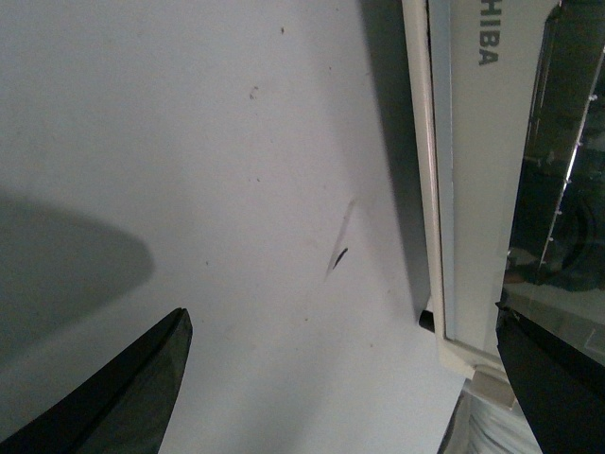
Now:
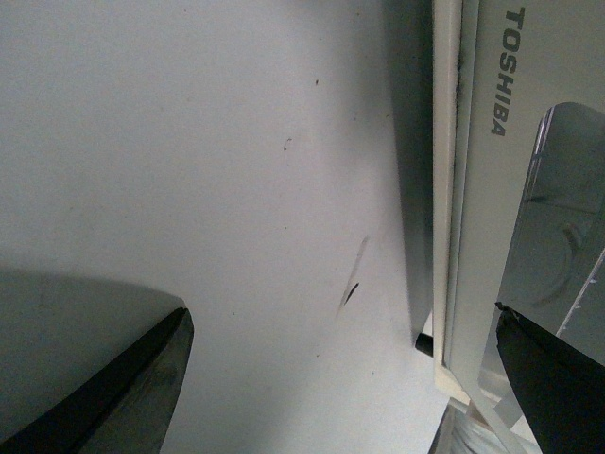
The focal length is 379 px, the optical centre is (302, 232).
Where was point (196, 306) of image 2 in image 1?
[164, 250]
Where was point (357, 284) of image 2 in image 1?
[346, 249]
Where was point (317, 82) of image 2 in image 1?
[282, 30]
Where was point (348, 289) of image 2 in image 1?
[336, 254]
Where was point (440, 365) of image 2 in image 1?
[443, 340]
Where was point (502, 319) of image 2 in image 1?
on the gripper
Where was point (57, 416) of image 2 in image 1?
on the gripper
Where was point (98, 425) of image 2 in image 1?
on the gripper
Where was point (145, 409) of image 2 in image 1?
on the gripper
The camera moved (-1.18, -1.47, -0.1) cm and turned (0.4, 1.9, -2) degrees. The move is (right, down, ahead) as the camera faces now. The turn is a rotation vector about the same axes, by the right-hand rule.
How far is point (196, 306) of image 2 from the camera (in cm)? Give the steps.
Match in image 1: (164, 250)
Lens distortion: small
Corrected for the turn = (164, 250) rotated by (-0.4, -1.9, 2) degrees = (149, 248)
Parallax in y = 248 - 306 = -58 px
Pixels from centre = 248 - 232 = 16 px
Depth = (focal length * move down - pixels from centre * move ahead) / parallax = (379 * (-1.47) - 16 * (-0.1)) / (-58) = (-557.13 - (-1.6)) / (-58) = -555.53 / (-58) = 9.6 cm
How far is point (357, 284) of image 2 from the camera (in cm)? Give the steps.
Match in image 1: (346, 249)
Lens distortion: small
Corrected for the turn = (346, 249) rotated by (-0.4, -1.9, 2) degrees = (333, 253)
Parallax in y = 253 - 284 = -31 px
Pixels from centre = 253 - 232 = 21 px
Depth = (focal length * move down - pixels from centre * move ahead) / parallax = (379 * (-1.47) - 21 * (-0.1)) / (-31) = (-557.13 - (-2.1)) / (-31) = -555.03 / (-31) = 17.9 cm
